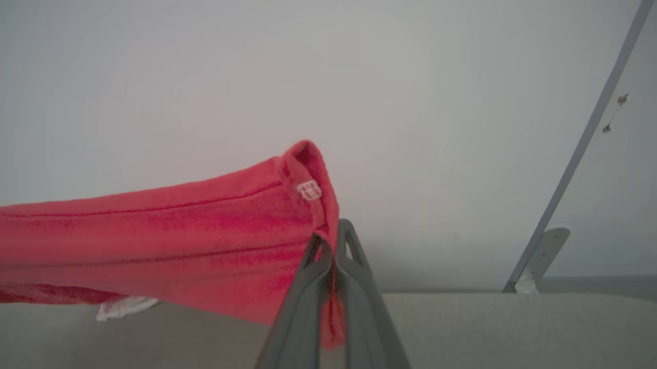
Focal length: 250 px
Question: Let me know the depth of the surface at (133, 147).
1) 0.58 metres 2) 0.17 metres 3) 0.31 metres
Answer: 3

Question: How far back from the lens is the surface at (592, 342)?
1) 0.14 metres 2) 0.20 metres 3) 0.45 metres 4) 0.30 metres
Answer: 2

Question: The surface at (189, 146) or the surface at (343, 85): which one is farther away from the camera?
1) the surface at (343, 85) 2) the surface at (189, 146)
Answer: 2

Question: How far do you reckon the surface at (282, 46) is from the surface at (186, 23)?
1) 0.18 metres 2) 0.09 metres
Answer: 2

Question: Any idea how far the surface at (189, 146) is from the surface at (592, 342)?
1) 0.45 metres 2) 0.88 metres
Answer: 1

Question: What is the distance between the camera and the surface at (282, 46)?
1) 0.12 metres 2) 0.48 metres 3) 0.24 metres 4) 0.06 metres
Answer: 3

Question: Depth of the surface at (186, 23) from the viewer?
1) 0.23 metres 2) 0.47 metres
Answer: 1

